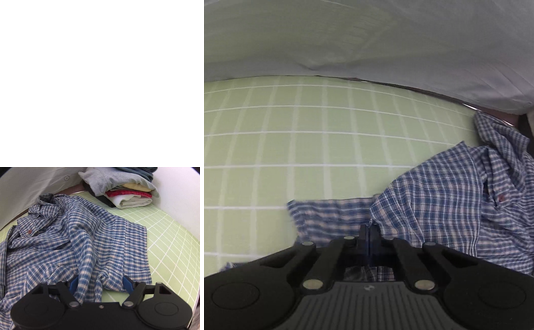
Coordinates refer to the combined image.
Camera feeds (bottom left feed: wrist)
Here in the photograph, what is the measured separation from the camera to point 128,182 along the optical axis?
0.238 m

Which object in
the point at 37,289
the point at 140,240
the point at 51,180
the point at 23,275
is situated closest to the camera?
the point at 37,289

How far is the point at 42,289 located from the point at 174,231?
43.5cm

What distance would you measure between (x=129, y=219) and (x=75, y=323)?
0.311 metres

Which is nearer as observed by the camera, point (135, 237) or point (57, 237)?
point (57, 237)

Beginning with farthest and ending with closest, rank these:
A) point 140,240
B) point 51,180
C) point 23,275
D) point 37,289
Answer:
point 51,180 > point 140,240 > point 23,275 > point 37,289

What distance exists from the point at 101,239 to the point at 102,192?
0.179m

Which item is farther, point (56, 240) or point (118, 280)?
point (56, 240)

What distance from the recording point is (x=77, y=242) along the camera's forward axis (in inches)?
5.99

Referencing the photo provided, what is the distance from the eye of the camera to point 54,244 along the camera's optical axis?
174mm

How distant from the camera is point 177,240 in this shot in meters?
0.265

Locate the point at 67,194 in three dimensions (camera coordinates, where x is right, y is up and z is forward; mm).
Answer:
(-183, 303, 391)

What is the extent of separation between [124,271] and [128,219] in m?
0.200

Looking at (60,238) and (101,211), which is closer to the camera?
(60,238)

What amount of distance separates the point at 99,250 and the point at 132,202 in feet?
0.966

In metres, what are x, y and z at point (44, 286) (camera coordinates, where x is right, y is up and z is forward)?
(-0.057, -0.032, 0.075)

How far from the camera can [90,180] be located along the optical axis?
264mm

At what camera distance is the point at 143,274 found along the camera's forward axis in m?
0.160

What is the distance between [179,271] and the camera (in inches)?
7.31

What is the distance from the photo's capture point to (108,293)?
0.462ft

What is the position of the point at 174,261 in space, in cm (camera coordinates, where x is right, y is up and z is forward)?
(19.9, -2.3, 20.3)

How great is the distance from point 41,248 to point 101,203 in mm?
281

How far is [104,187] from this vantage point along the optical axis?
0.802 ft
